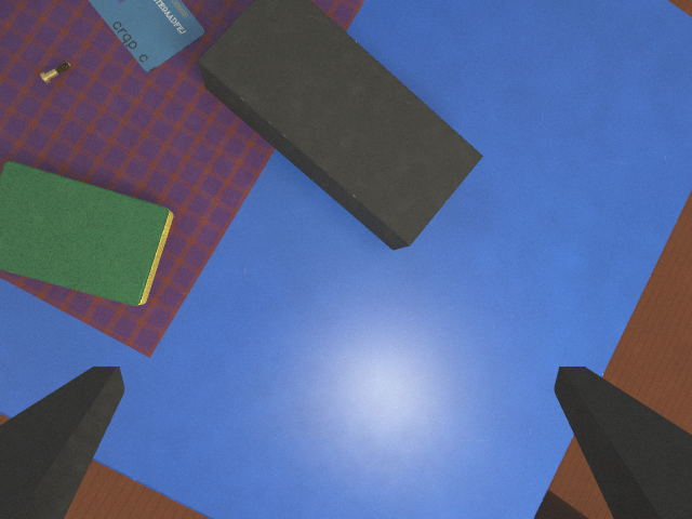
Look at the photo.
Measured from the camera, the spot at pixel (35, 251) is 0.346 metres away.
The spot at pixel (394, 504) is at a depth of 0.398 metres.
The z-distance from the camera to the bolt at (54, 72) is 0.371 metres.
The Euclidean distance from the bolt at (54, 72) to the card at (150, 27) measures 0.075 metres.
